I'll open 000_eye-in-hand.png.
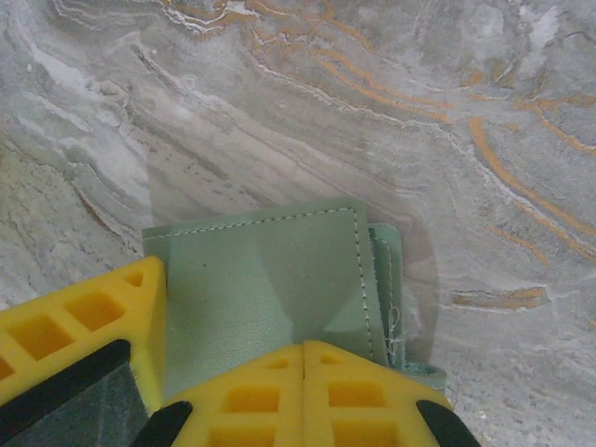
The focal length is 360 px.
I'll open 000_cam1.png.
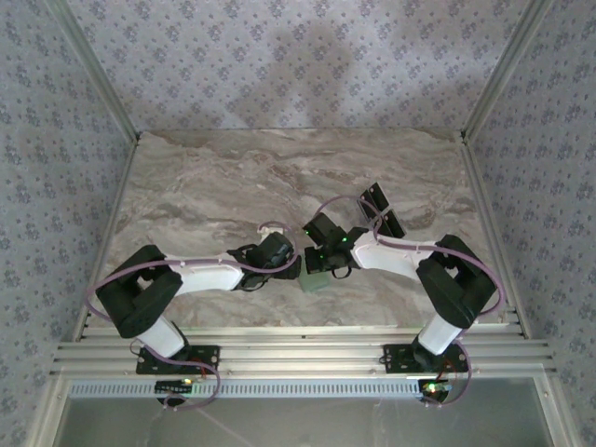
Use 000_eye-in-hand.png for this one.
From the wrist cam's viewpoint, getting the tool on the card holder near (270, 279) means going up.
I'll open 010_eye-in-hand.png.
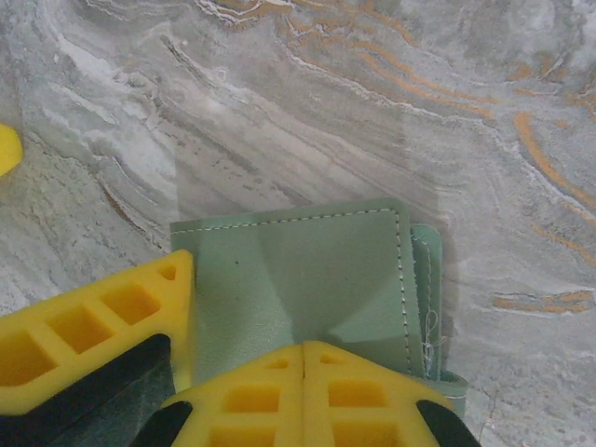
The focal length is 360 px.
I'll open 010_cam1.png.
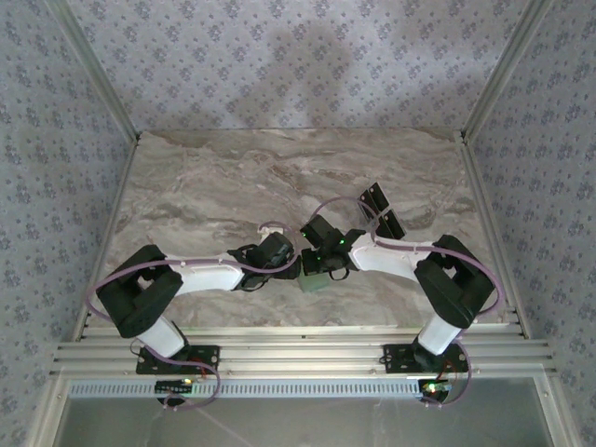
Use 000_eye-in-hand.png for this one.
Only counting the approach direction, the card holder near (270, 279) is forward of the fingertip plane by 1.7 centimetres.
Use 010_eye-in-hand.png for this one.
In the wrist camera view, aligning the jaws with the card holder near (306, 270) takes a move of 0.1 centimetres right and 1.8 centimetres up.
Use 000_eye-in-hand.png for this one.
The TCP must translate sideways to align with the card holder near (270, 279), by 0.9 centimetres left.
